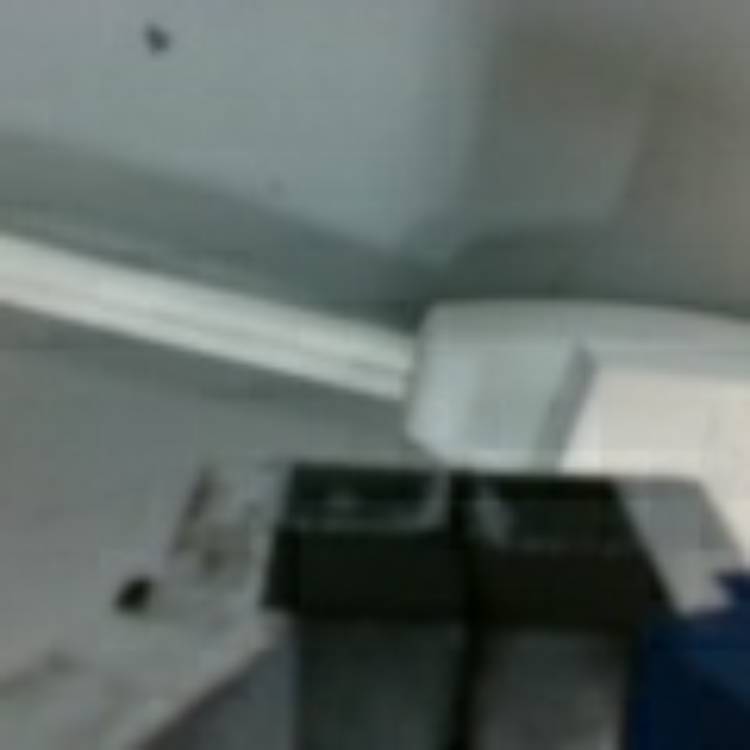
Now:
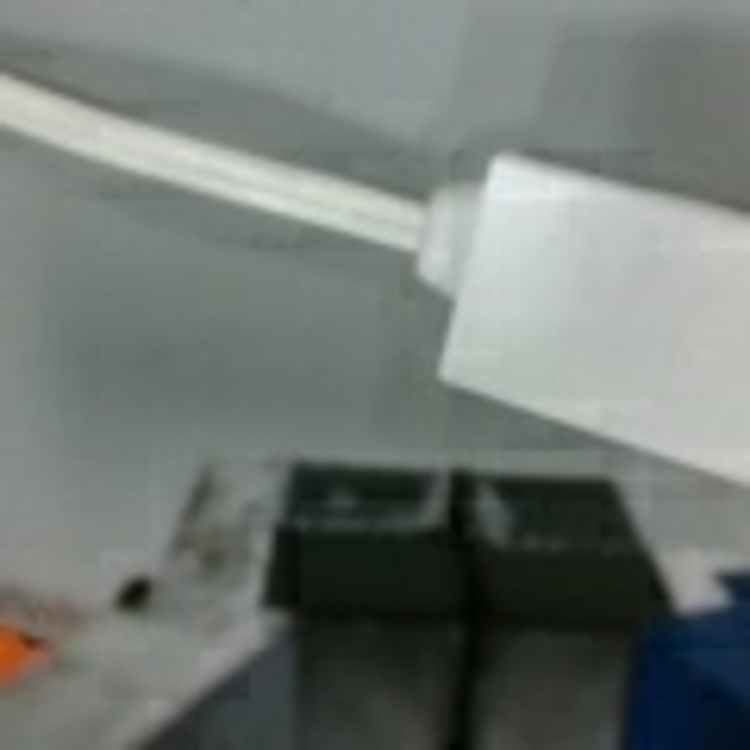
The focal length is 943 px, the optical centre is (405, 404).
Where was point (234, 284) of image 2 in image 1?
[149, 429]
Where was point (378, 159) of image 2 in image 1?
[347, 274]
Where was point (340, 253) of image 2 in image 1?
[295, 389]
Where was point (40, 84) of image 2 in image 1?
out of view
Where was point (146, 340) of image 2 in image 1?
[28, 501]
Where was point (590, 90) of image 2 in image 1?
[635, 188]
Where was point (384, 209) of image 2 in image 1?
[362, 349]
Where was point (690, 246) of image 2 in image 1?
out of view
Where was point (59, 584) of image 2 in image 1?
out of view
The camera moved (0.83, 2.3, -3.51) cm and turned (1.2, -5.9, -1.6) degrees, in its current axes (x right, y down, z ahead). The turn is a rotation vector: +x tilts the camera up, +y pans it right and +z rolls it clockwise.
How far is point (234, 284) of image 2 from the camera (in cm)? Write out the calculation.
In image 1: (149, 429)
Lens distortion: small
With the camera's turn undone = (149, 429) rotated by (-1.2, 5.9, 1.6) degrees = (250, 442)
Shift in y = 442 - 284 = 158 px
Pixels from centre = 442 - 404 = 38 px
Depth = (focal length * move down - pixels from centre * move ahead) / shift = (943 * 2.3 - 38 * (-3.51)) / 158 = (2168.9 - (-133.38)) / 158 = 2302.28 / 158 = 14.6 cm
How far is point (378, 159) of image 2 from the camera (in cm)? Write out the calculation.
In image 1: (347, 274)
Lens distortion: small
With the camera's turn undone = (347, 274) rotated by (-1.2, 5.9, 1.6) degrees = (448, 294)
Shift in y = 294 - 159 = 135 px
Pixels from centre = 294 - 404 = -110 px
Depth = (focal length * move down - pixels from centre * move ahead) / shift = (943 * 2.3 - (-110) * (-3.51)) / 135 = (2168.9 - 386.1) / 135 = 1782.8 / 135 = 13.2 cm
